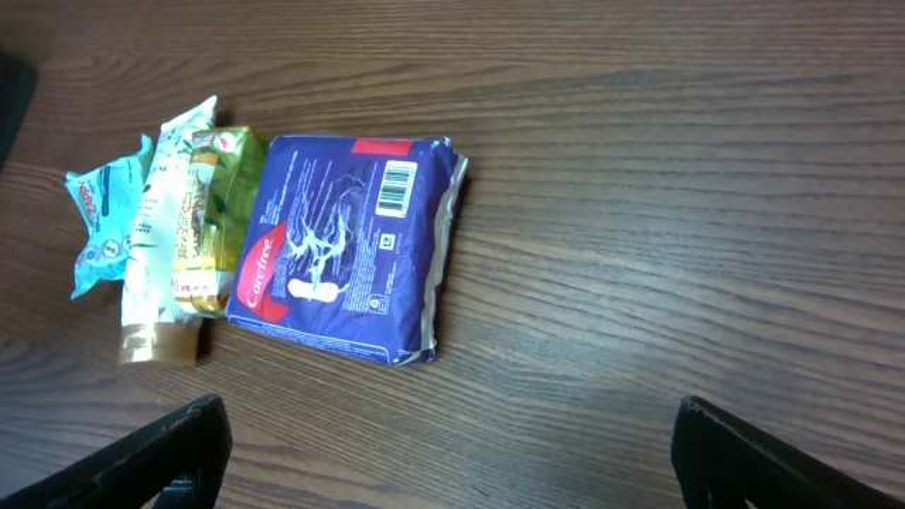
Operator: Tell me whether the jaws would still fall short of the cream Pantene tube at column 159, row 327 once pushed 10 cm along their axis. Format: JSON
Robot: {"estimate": true}
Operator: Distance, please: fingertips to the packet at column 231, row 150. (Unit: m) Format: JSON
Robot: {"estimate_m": 0.291}
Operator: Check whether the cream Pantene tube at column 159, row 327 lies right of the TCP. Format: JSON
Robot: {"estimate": false}
